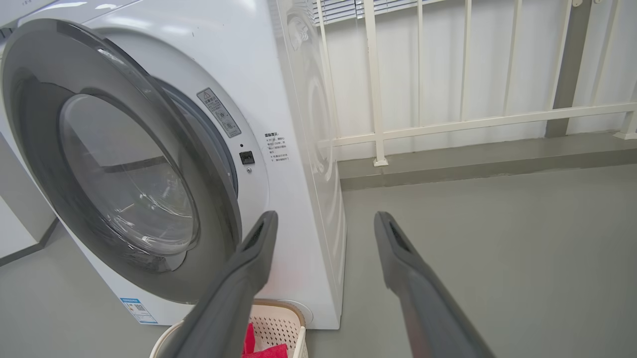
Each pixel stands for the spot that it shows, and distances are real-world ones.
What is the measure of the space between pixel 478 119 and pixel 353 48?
726 mm

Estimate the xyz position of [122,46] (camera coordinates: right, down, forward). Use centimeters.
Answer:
(-29.8, -23.6, 36.6)

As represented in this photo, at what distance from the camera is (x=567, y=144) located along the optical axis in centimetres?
111.8

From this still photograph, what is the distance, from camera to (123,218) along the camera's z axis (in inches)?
21.10

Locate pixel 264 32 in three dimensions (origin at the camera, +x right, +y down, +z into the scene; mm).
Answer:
(-67, -219, 318)

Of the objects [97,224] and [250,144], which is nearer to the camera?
[250,144]

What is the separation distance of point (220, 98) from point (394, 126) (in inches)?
45.19

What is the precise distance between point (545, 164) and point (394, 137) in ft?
2.273

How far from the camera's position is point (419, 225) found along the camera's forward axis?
94.2 centimetres

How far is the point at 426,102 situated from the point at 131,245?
4.454 feet

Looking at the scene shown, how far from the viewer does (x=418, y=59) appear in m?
1.124

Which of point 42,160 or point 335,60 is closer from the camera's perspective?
point 42,160

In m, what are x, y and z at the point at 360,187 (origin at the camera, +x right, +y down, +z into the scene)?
(0.237, -0.060, 1.310)

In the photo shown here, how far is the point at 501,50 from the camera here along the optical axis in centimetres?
106.9

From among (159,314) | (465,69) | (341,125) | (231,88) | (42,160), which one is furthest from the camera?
(341,125)

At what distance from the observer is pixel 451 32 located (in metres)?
1.098

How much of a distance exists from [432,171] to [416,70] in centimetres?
50.9

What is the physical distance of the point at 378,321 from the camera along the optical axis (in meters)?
0.615

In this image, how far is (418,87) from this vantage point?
1.233m

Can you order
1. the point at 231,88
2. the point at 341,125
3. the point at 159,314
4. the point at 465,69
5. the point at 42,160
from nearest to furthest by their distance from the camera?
1. the point at 231,88
2. the point at 42,160
3. the point at 159,314
4. the point at 465,69
5. the point at 341,125

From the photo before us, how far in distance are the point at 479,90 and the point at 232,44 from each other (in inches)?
50.20

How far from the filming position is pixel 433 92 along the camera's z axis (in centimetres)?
122.5

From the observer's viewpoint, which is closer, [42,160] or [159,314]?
[42,160]
